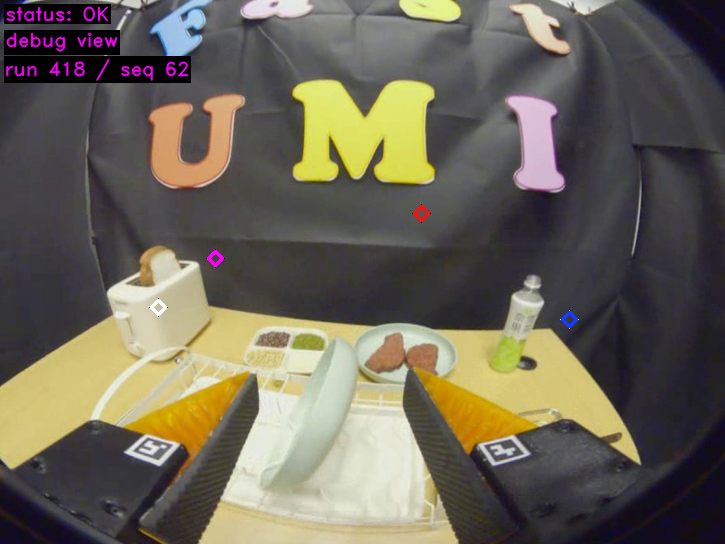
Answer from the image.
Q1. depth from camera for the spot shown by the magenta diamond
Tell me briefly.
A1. Depth: 0.764 meters.

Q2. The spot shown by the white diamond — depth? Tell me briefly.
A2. I'd estimate 0.448 meters.

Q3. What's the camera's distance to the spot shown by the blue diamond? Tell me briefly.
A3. It's roughly 0.801 meters from the lens.

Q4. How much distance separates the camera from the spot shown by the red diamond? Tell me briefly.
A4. Around 0.716 meters.

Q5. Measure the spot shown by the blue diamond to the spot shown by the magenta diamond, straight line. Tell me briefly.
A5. ~1.127 meters

